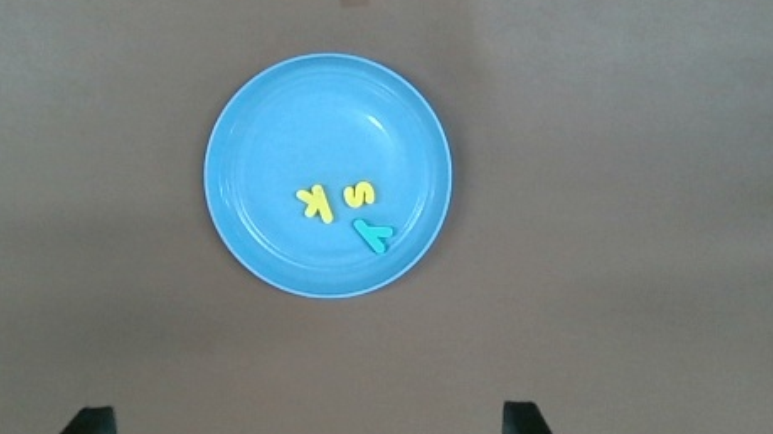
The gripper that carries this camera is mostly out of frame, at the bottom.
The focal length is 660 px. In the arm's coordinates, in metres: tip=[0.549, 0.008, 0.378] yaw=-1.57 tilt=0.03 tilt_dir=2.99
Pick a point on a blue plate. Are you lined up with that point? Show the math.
Blue plate: at (327, 172)
Where the gripper would land: (343, 194)
Gap right in the image ~ -0.013 m
Gap up in the image ~ 0.018 m
Image right, in the arm's axes = (cos(yaw), sin(yaw)) = (cos(-1.57), sin(-1.57)) = (0.001, -1.000)
Image up, in the arm's axes = (-sin(yaw), cos(yaw)) = (1.000, 0.001)
Move = gap right * image right + gap up * image up = -0.013 * (0.001, -1.000) + 0.018 * (1.000, 0.001) = (0.018, 0.013) m
Target = tip + move = (0.549, 0.008) + (0.018, 0.013) = (0.567, 0.021) m
Length of the move = sqrt(0.018**2 + 0.013**2) = 0.022 m
Lined up (within 0.02 m)? 0.022 >= 0.02, so no
